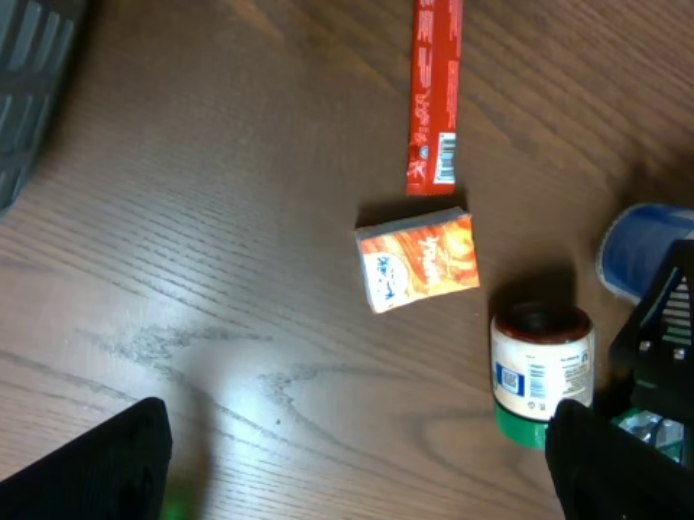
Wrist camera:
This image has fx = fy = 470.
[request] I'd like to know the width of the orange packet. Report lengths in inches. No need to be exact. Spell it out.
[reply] Three inches.
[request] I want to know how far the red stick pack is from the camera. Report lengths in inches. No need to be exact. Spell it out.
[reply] Eleven inches.
